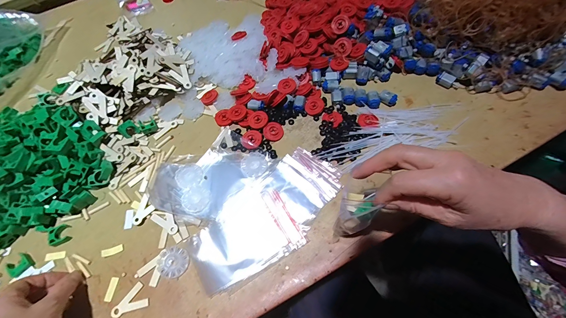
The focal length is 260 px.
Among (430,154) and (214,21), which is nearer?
(430,154)

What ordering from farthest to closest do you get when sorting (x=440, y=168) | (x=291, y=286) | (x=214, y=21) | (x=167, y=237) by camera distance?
(x=214, y=21)
(x=167, y=237)
(x=291, y=286)
(x=440, y=168)

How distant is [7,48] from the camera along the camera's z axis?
1.682ft

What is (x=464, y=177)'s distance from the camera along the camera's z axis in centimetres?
20.7

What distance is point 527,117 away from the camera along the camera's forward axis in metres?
0.399

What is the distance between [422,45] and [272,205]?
384 mm

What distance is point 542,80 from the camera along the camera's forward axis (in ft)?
1.363

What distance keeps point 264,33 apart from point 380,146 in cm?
32.7

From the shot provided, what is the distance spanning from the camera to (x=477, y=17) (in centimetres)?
40.3

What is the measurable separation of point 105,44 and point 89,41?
0.043 meters

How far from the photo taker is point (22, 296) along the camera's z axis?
276 millimetres

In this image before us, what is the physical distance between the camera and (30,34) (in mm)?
532

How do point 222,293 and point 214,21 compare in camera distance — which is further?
point 214,21

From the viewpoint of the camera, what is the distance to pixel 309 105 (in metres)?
0.432

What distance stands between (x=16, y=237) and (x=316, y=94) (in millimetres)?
502

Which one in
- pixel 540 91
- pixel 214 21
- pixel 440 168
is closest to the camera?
pixel 440 168

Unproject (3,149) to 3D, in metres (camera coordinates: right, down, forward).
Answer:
(-0.388, -0.013, 0.355)

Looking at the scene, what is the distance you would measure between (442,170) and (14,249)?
1.786 ft

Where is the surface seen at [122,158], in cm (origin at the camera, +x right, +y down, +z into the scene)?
(-25.5, -0.1, 40.5)

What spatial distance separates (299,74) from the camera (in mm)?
446

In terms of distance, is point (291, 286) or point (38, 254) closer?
point (291, 286)

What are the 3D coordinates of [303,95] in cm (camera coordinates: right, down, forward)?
(3.5, -10.8, 43.6)

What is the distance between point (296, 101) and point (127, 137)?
0.287m
